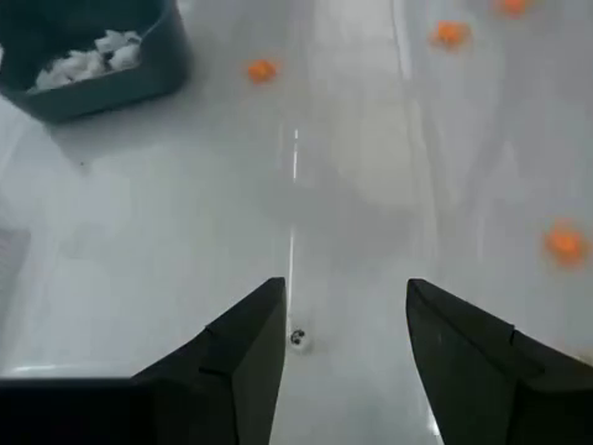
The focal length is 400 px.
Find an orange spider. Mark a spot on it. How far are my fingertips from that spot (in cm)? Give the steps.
Where the fingertips would meet: pixel (348, 296), depth: about 11.0 cm
Orange spider: pixel (451, 32), depth: about 31.0 cm
Ahead = object depth - fingertip depth = 31.0 - 11.0 = 20.0 cm
Right of the fingertips: about 9.9 cm
Down from the fingertips: about -17.0 cm
Straight-line distance = sqrt(ahead^2 + right^2 + down^2) = sqrt(20.0^2 + 9.9^2 + (-17.0)^2) = 28.1 cm
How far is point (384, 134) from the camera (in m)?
0.273
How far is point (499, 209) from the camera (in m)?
0.236
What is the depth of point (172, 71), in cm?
30.4
